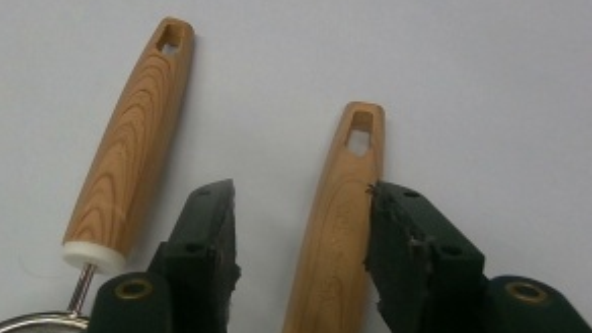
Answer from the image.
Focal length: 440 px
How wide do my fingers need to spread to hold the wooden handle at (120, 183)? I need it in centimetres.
2.3

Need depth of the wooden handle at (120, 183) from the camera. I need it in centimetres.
14.8

